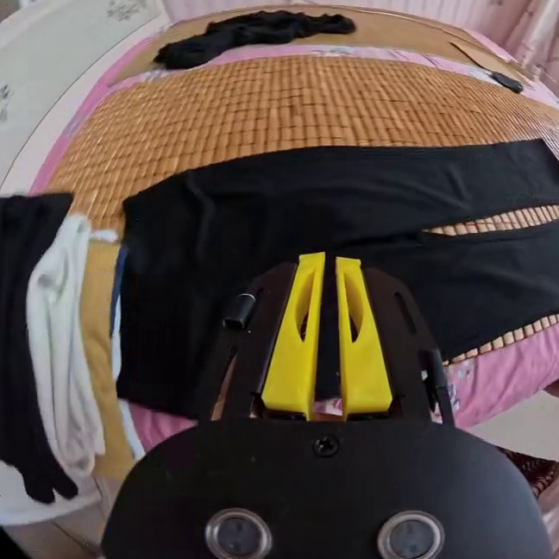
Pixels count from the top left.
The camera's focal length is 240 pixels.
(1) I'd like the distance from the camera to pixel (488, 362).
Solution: around 24.2 centimetres
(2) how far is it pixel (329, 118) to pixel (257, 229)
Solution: around 29.8 centimetres
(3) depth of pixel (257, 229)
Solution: around 33.8 centimetres
